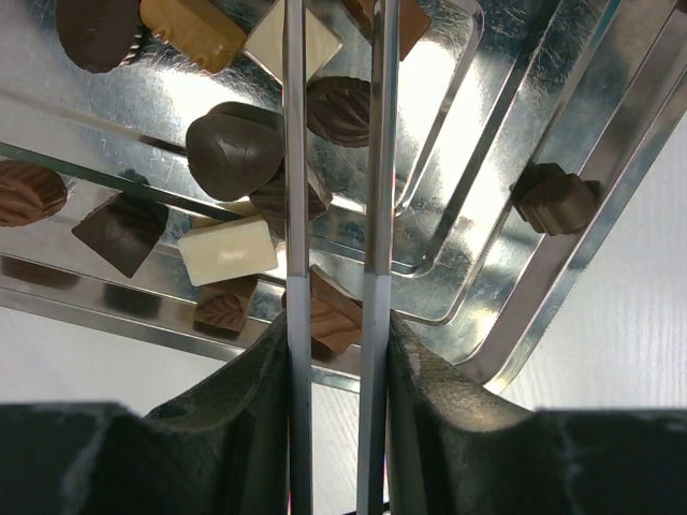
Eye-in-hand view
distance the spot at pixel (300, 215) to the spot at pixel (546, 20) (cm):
13
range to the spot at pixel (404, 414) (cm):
8
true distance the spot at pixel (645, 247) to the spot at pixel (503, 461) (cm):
22
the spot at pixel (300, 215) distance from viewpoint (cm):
11
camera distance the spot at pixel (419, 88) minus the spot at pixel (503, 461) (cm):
14
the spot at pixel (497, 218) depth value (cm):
20
